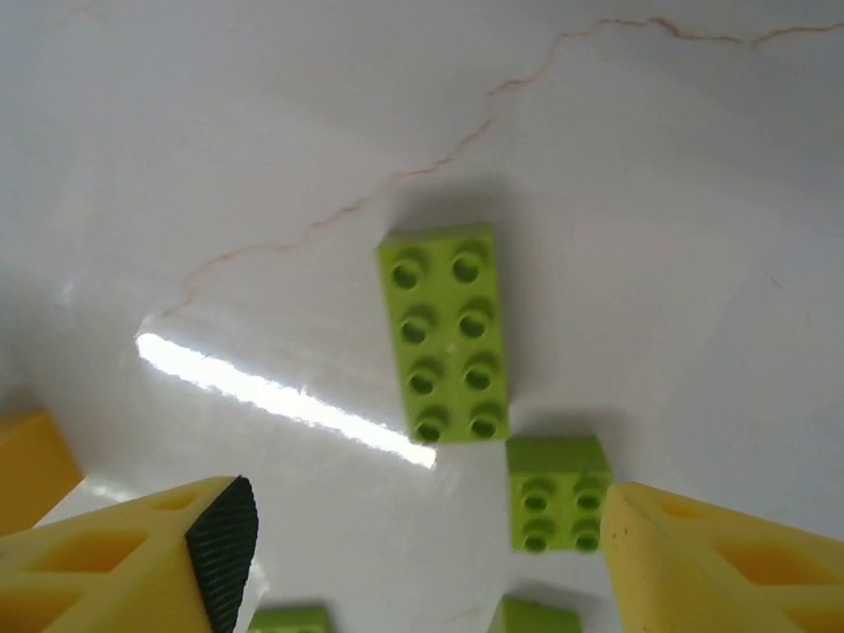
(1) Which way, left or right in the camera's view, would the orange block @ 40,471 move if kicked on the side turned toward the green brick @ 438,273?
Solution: Left
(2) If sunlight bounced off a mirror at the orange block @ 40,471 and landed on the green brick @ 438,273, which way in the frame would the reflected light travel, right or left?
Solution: Right
